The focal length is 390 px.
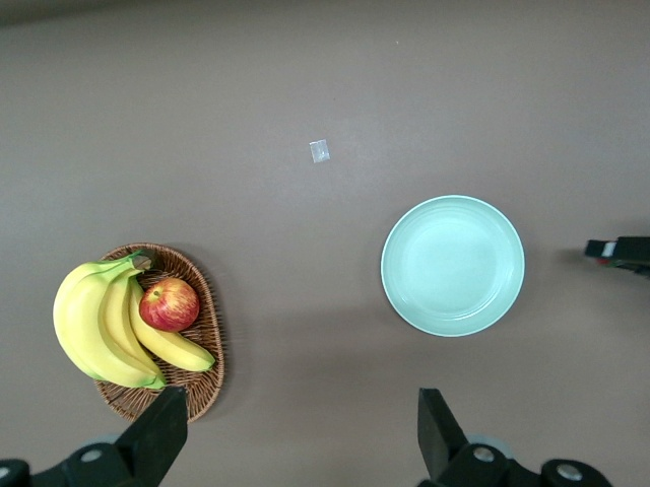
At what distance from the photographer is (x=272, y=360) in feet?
1.947

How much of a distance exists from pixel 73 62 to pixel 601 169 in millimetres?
782

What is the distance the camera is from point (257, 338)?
0.593 metres

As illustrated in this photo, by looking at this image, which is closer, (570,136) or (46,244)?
(570,136)

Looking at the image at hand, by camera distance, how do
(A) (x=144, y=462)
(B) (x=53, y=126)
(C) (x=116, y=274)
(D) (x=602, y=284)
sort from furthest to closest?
(B) (x=53, y=126)
(D) (x=602, y=284)
(C) (x=116, y=274)
(A) (x=144, y=462)

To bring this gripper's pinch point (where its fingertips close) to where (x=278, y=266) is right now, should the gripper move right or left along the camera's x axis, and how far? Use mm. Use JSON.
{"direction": "left", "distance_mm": 63}

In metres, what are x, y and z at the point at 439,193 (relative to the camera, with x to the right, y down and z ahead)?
(0.158, -0.078, 0.561)

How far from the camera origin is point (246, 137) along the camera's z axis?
574mm

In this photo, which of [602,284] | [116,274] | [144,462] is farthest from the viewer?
[602,284]

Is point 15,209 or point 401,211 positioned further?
point 15,209

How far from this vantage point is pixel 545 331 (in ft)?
1.847

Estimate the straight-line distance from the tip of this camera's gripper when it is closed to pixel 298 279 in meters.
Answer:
0.420

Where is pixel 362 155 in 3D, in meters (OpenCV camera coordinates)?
(0.049, -0.132, 0.565)

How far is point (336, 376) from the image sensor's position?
0.588 meters

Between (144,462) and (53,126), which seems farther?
(53,126)

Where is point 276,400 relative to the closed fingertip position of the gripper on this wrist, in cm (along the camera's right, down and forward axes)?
(-6.8, 17.0, 43.3)

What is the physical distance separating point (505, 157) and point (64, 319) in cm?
63.1

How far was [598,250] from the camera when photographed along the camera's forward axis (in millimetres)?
488

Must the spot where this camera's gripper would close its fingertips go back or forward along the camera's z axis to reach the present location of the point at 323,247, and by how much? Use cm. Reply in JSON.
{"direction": "forward", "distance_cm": 41.3}

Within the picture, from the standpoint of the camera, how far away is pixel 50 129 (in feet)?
1.948

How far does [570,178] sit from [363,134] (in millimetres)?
297

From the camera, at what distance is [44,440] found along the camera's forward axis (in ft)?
2.063

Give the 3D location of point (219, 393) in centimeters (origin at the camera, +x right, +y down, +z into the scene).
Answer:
(-16.6, 22.3, 60.2)

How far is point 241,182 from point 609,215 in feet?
1.726

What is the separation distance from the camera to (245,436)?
605mm

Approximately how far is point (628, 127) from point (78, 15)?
2.637 feet

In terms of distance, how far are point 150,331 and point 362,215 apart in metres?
0.341
